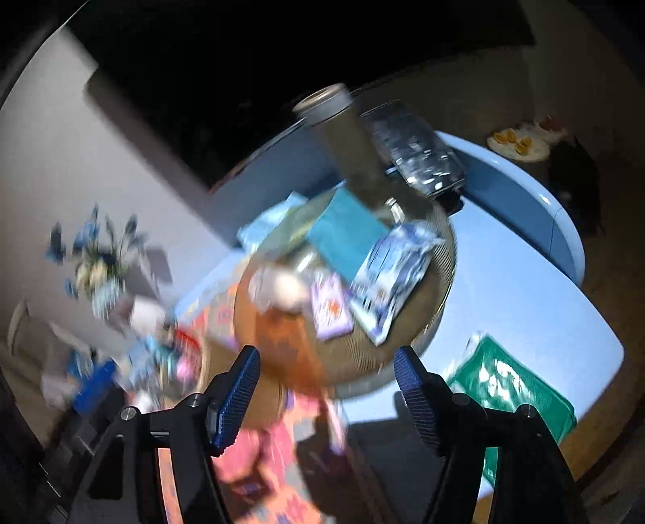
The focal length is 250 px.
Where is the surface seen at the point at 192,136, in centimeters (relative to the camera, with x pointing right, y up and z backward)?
(-20.3, 22.9, -29.1)

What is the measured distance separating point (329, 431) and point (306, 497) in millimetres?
84

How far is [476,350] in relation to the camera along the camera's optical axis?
19.4 cm

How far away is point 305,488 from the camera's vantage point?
0.197 meters

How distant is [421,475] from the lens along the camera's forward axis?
0.163 m

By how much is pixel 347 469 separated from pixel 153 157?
0.587 metres

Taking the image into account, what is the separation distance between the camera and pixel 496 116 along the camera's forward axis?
1.620 feet

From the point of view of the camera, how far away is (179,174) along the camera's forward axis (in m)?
0.403

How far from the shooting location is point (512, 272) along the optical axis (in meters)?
0.220

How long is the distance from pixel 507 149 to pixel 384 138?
54.5cm

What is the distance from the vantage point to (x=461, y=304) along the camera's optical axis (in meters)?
0.238

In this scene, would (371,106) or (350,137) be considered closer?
(350,137)

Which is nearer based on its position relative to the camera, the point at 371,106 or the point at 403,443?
the point at 403,443

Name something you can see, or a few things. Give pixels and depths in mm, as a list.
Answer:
- dish (363,350): 264 mm

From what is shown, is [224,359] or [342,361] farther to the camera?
[342,361]

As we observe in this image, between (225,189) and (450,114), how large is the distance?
58.7cm

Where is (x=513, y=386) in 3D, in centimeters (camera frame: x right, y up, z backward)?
(16.5, -8.8, -15.9)

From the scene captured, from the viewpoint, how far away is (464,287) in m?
0.246
